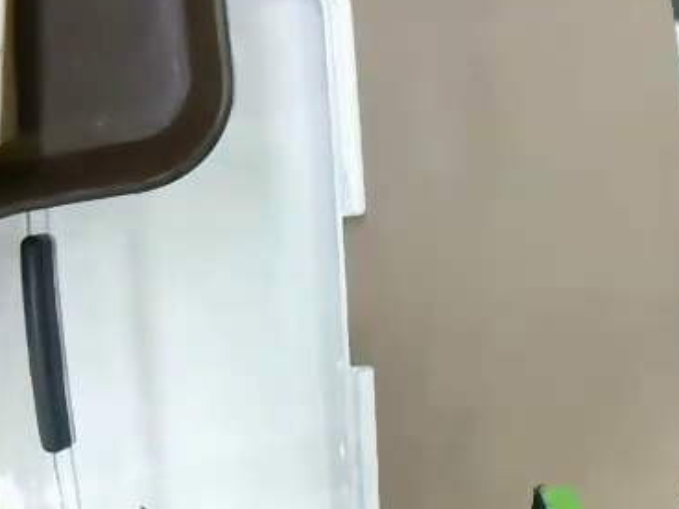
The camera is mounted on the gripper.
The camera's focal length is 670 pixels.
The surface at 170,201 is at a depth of 44.4 cm.
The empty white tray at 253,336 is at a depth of 44.6 cm.
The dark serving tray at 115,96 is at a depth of 22.2 cm.
